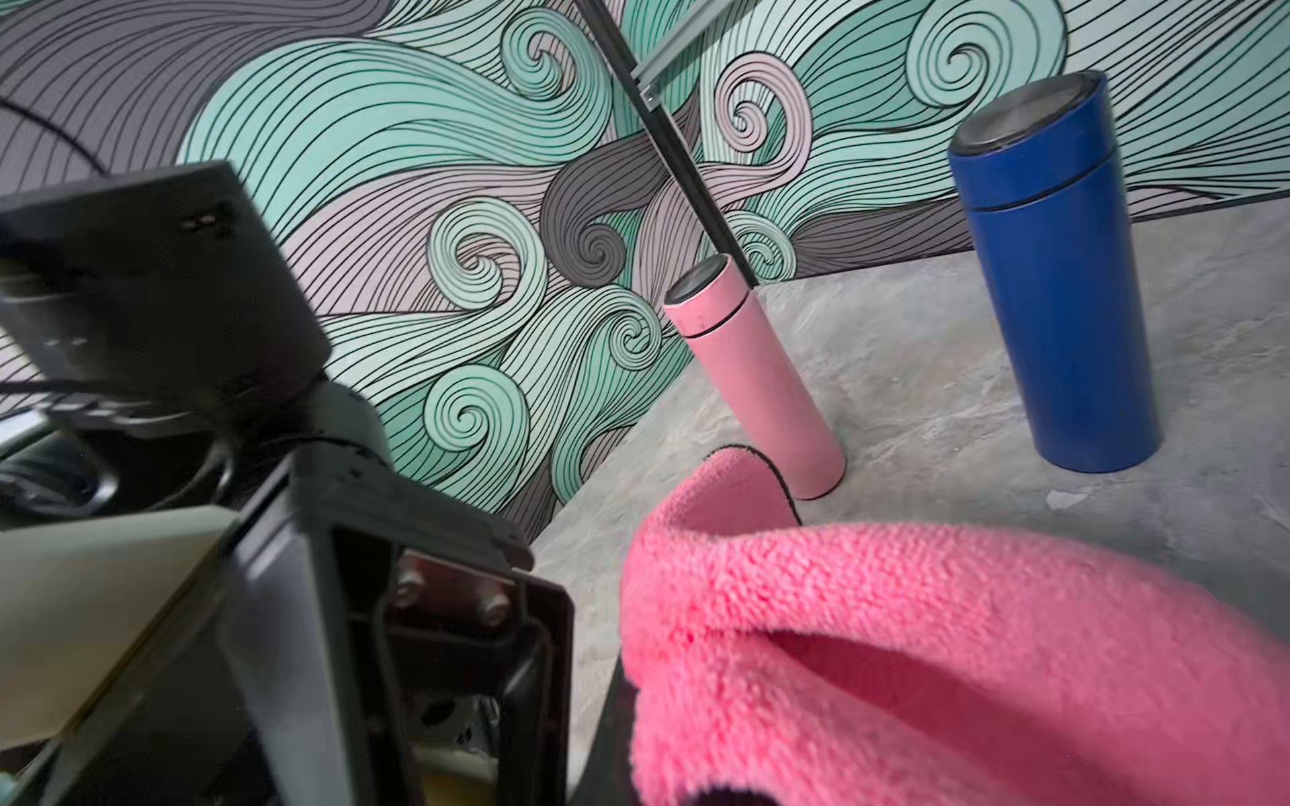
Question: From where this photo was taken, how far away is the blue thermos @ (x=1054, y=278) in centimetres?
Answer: 23.8 cm

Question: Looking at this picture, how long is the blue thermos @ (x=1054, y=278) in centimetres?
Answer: 23.0 cm

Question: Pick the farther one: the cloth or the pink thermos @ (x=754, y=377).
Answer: the pink thermos

